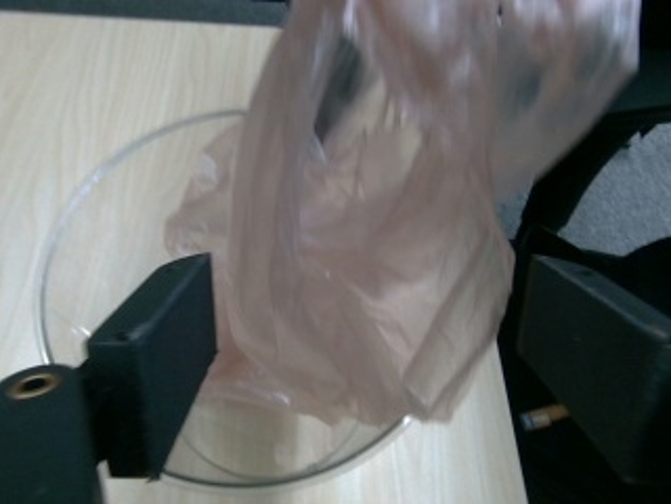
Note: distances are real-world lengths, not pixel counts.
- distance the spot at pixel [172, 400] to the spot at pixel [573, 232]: 1318mm
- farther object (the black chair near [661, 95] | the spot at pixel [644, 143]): The spot at pixel [644, 143]
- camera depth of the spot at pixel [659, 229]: 1245mm
